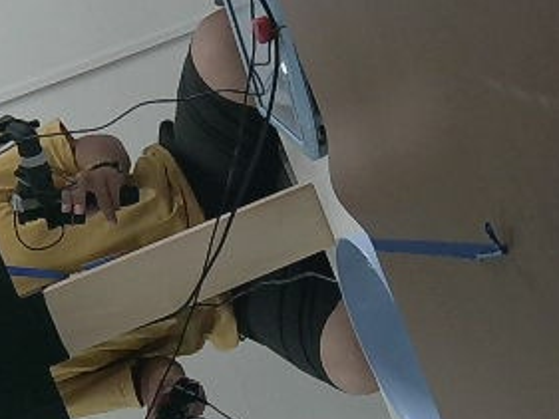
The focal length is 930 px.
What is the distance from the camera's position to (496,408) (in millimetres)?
559

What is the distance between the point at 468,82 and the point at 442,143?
0.061 m

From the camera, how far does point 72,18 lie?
2.487 metres

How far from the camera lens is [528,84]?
0.364 metres

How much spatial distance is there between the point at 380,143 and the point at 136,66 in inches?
80.01

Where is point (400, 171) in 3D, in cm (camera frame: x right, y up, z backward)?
(7.1, 2.2, -55.2)

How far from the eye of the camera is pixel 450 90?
436 millimetres

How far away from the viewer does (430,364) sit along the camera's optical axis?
2.153 ft

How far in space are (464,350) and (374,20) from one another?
21.1 cm

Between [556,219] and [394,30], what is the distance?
13.9 centimetres

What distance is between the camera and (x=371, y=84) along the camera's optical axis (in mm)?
538

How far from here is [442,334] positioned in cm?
60.3

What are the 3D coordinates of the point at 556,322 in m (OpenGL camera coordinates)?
(0.126, -0.052, -0.428)

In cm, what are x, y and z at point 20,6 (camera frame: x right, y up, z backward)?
(-68.9, 54.0, -246.3)

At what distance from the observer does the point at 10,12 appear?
245.9cm

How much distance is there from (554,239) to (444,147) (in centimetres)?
9.3

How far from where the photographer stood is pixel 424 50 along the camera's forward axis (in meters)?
0.448
